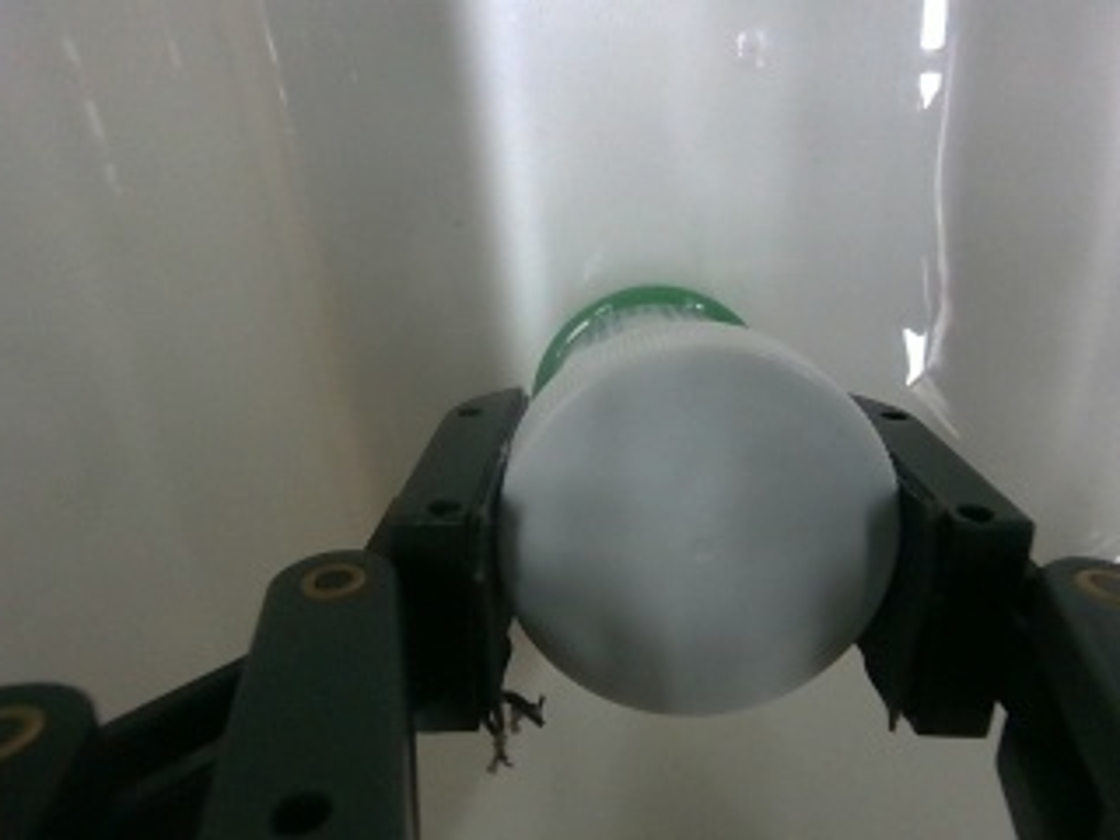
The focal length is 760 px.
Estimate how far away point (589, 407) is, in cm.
7.7
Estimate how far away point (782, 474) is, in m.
0.077
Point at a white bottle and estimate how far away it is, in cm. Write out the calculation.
Position in the image: (698, 533)
Edges: (603, 696), (779, 345)
Size in the image = sqrt((779 - 603)**2 + (696 - 345)**2) = 393 px
Real size ~ 4.1 cm
Depth = focal length * real size / size in the image = 760 * 4.1 / 393 = 7.9 cm
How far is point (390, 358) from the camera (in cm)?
14.0
